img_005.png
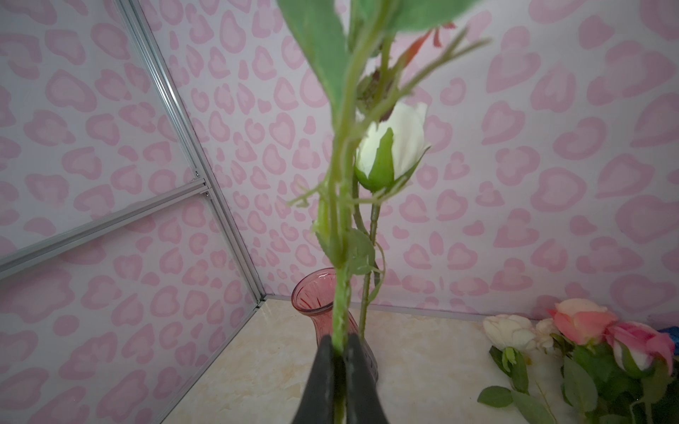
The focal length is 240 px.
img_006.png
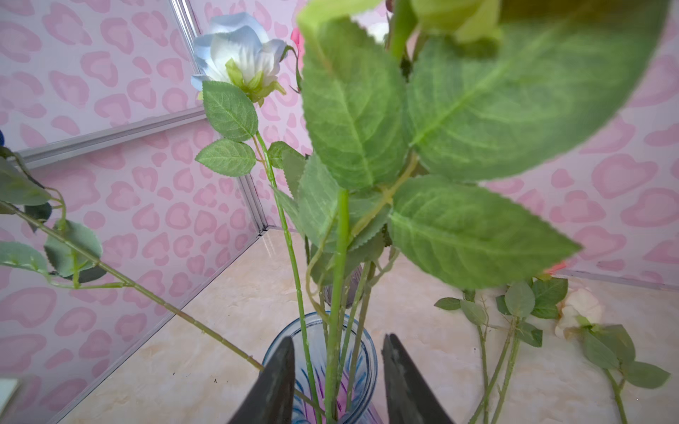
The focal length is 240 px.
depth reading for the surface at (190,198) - 68.3 cm
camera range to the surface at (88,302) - 51.3 cm
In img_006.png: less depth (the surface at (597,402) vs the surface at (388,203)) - the surface at (388,203)
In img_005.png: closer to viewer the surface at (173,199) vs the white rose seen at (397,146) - the white rose seen at (397,146)
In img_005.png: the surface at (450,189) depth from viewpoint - 45.8 cm
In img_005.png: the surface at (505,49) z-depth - 35.3 cm
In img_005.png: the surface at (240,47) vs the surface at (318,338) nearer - the surface at (318,338)
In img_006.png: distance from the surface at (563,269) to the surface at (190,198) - 93.0 cm
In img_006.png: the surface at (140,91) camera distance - 55.9 cm
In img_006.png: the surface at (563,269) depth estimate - 49.9 cm
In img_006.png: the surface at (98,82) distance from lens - 49.7 cm
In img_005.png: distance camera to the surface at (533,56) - 34.3 cm
